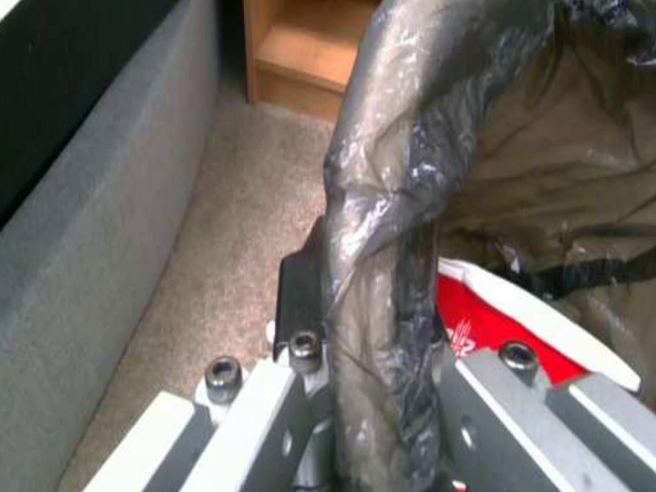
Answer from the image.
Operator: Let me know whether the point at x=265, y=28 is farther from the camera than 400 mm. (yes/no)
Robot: yes
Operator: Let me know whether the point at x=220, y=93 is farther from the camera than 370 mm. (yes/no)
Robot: yes
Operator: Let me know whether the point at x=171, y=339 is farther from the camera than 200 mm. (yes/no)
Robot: yes
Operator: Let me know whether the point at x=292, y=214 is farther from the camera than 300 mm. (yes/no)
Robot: yes
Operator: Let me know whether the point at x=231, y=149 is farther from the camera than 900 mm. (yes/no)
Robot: no
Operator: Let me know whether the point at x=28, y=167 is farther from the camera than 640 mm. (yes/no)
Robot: no
